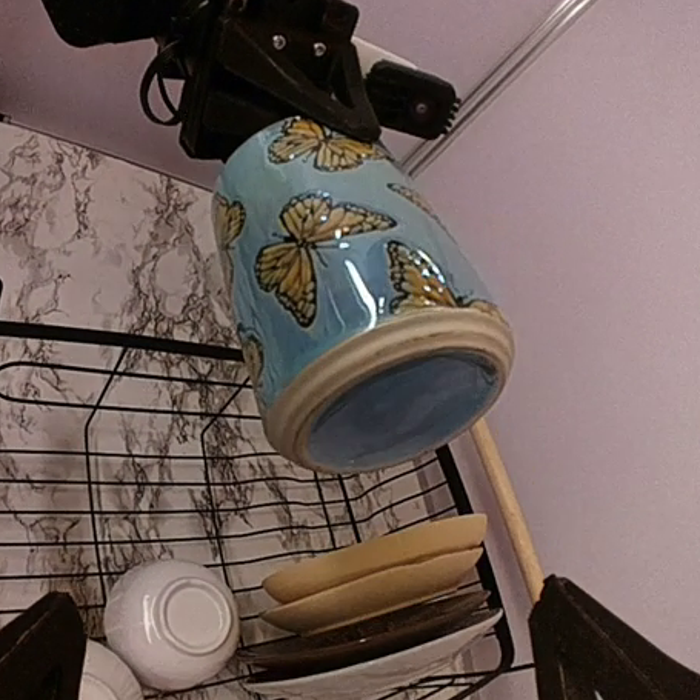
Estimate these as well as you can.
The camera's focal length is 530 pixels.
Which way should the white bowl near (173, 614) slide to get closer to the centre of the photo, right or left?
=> Right.
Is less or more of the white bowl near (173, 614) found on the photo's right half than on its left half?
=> Less.
